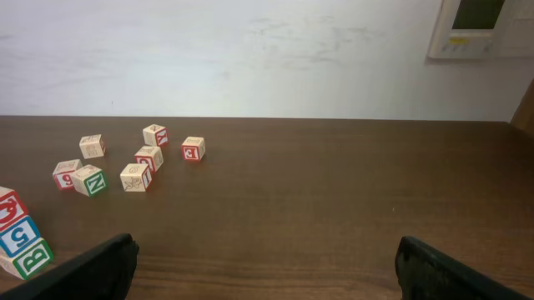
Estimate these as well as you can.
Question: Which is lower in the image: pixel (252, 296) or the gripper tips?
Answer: pixel (252, 296)

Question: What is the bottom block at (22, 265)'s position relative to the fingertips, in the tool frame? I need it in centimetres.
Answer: left: 23.7, down: 14.1, forward: 11.8

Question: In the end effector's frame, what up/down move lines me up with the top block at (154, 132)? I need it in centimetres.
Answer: down: 10.5

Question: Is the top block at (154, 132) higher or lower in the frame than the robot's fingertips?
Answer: higher

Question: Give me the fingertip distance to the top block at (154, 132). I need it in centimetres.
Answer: 44.5

